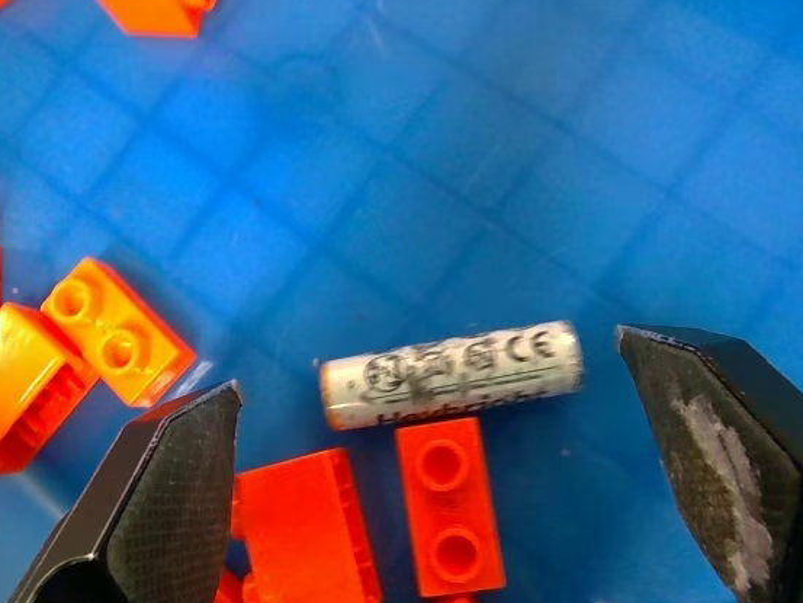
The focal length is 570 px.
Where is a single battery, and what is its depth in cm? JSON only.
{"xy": [452, 374], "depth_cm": 11.0}
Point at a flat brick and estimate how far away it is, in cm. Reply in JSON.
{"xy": [449, 504], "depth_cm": 11.0}
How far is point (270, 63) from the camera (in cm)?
14.4
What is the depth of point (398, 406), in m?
0.113
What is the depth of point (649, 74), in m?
0.133
